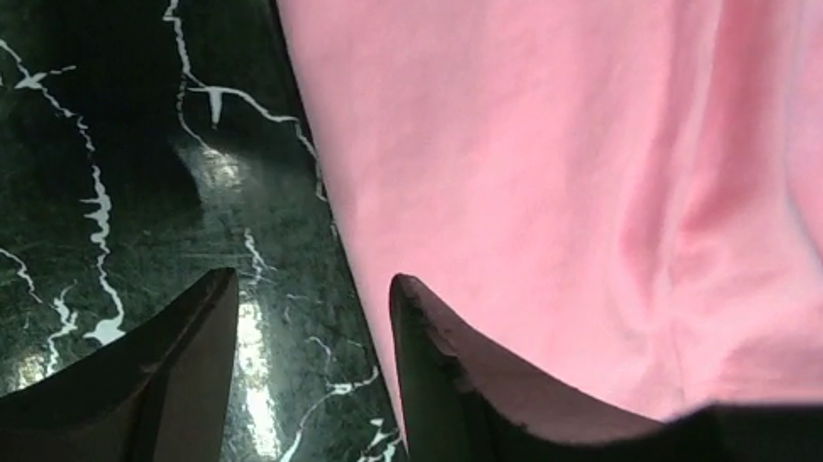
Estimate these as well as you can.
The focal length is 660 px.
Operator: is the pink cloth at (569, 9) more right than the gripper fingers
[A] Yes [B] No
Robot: A
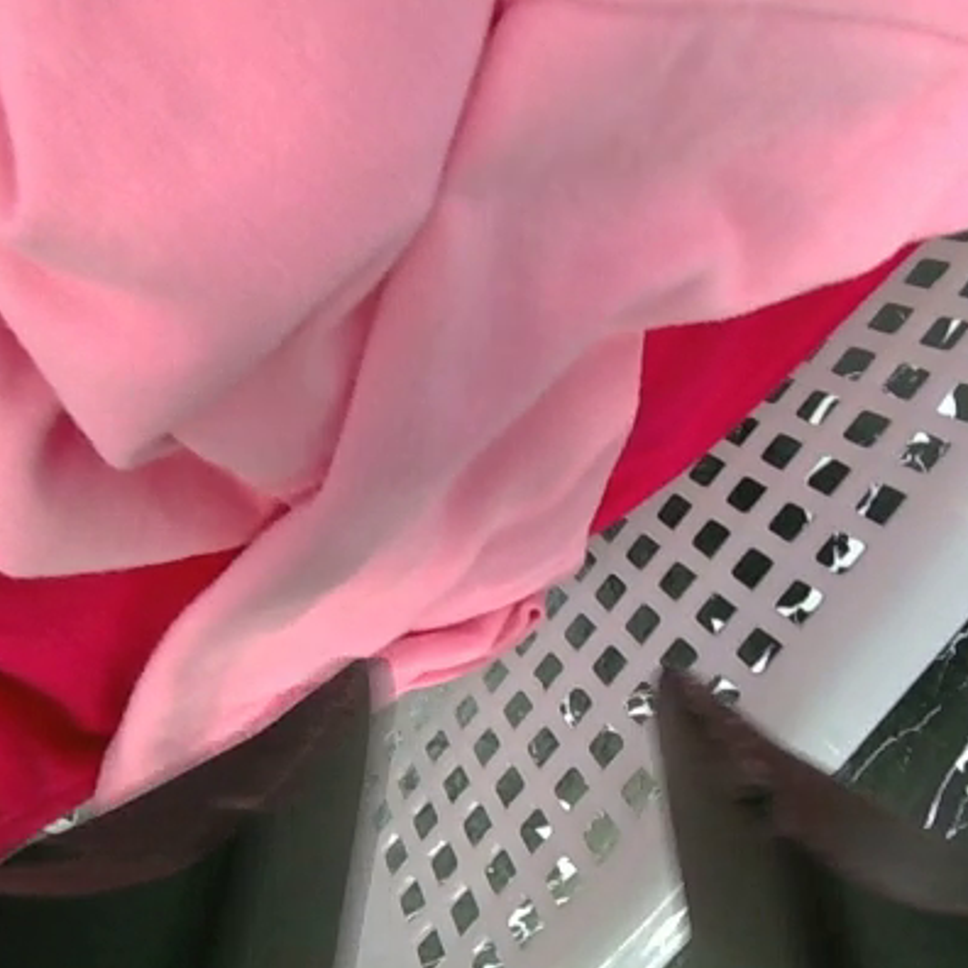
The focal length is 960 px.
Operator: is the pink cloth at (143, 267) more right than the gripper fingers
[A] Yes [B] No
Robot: B
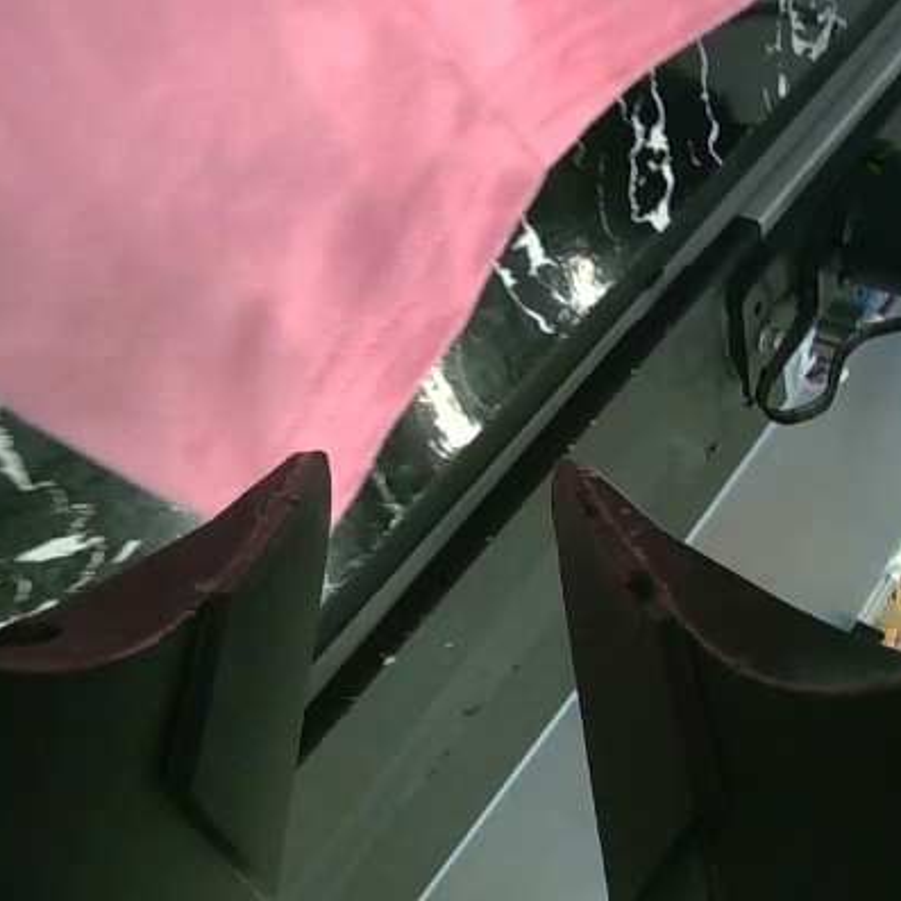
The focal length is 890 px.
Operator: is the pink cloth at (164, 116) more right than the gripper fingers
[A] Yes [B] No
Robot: B
